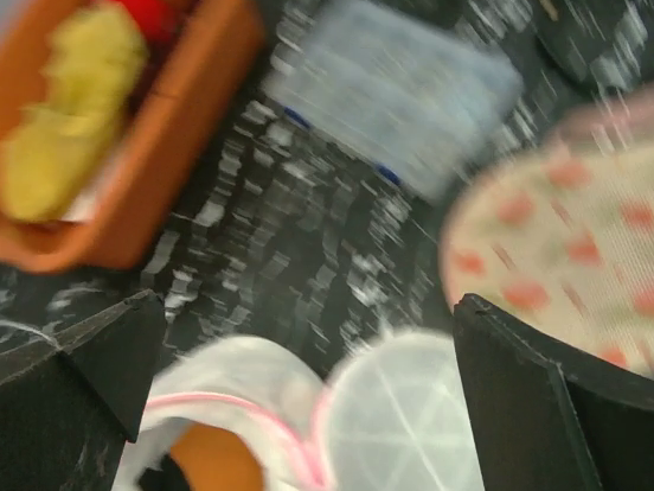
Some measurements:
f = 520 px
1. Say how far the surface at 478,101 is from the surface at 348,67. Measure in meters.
Approx. 0.132 meters.
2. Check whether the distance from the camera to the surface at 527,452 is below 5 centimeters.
No.
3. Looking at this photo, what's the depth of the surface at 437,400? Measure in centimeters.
Approx. 40.0 centimeters.
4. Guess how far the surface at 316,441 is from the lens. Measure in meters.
Approx. 0.358 meters.
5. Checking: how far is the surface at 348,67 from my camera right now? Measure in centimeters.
Approx. 49.7 centimeters.
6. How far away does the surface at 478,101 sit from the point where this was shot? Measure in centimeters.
Approx. 44.0 centimeters.
